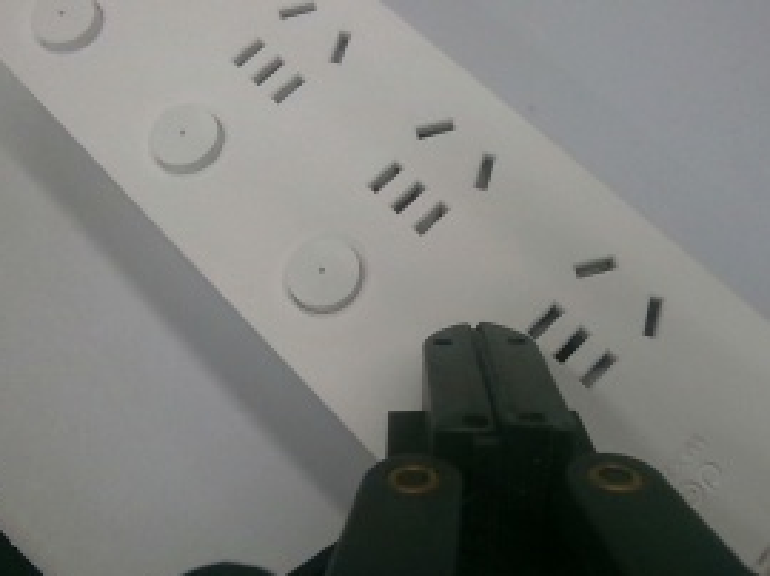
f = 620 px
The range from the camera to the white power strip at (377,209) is 0.12 metres.
